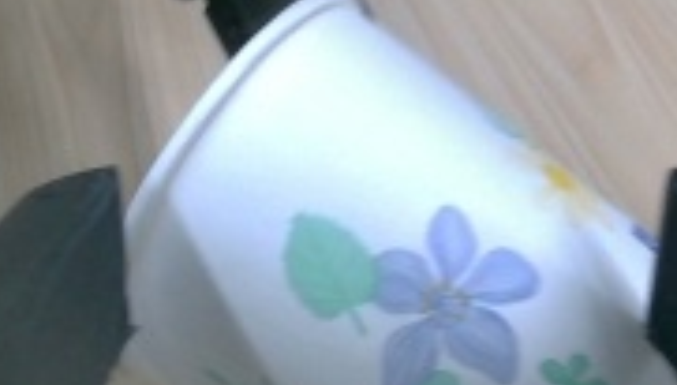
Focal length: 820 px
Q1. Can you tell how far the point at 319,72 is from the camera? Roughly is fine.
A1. Close to 107 millimeters.

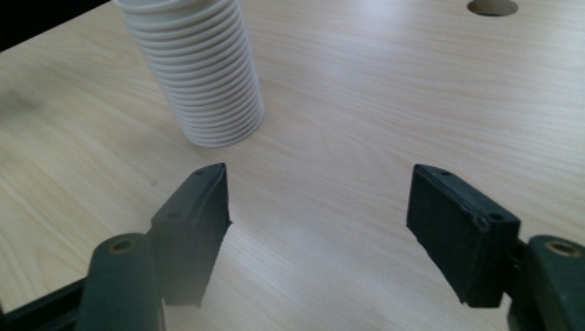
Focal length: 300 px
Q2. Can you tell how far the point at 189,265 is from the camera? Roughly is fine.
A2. Close to 71 millimeters.

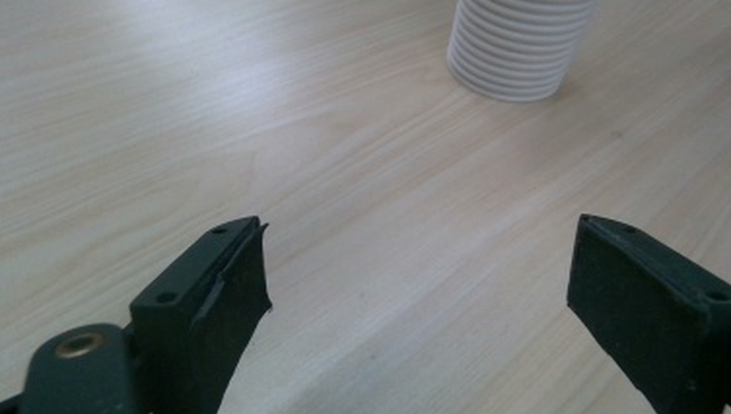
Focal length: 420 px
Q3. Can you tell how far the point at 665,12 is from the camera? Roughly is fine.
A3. Close to 333 millimeters.

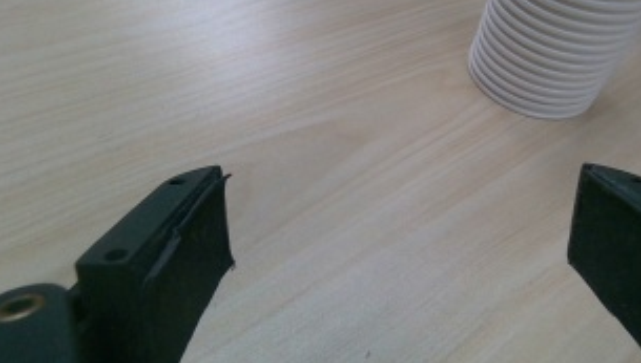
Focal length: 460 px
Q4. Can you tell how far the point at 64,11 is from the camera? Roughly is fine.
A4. Close to 265 millimeters.

